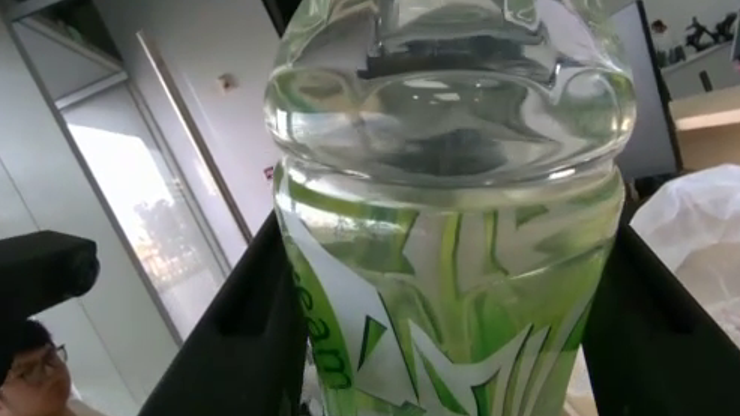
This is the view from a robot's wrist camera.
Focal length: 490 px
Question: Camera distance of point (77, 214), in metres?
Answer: about 2.82 m

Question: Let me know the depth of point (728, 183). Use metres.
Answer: about 0.52 m

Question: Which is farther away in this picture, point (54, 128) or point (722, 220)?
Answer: point (54, 128)

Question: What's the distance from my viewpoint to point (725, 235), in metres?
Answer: about 0.56 m

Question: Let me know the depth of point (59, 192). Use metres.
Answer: about 2.79 m

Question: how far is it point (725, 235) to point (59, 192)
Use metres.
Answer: about 3.09 m

